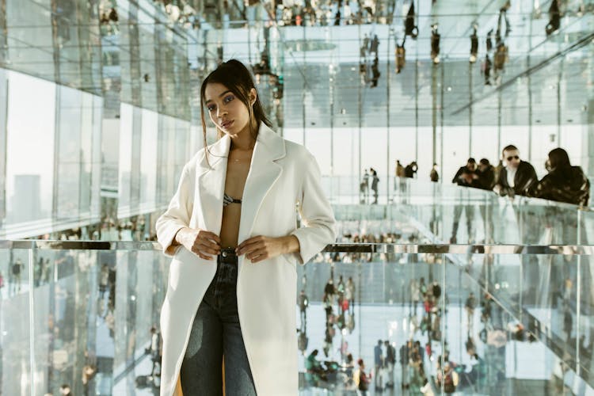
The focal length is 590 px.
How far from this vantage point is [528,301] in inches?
213

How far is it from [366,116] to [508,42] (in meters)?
3.26

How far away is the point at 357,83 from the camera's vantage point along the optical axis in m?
12.4

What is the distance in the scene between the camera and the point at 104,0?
1228 cm

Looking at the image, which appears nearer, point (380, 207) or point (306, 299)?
point (306, 299)

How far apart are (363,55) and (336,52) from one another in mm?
552

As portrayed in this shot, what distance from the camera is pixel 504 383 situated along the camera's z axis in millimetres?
2750

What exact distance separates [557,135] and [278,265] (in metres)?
12.1

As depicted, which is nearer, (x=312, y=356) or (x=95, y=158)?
(x=312, y=356)

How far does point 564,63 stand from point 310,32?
521 centimetres

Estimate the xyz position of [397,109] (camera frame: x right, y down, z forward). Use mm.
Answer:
(2158, -1888, 12508)

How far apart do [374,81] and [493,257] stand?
249 inches

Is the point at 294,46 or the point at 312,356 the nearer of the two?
the point at 312,356

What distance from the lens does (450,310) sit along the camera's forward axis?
2795 mm

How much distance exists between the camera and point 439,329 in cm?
279

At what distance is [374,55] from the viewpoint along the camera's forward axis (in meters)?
12.3

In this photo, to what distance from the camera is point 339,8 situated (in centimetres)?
1219

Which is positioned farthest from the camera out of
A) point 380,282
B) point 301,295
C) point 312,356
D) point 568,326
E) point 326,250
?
point 380,282

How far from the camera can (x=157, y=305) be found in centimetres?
463

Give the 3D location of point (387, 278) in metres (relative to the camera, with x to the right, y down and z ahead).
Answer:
(1.62, 1.43, 10.45)

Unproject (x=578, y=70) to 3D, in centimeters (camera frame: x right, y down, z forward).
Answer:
(566, -256, 1177)

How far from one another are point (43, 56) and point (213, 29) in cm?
352

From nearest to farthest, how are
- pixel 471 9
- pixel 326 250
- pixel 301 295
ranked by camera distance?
pixel 326 250 < pixel 301 295 < pixel 471 9
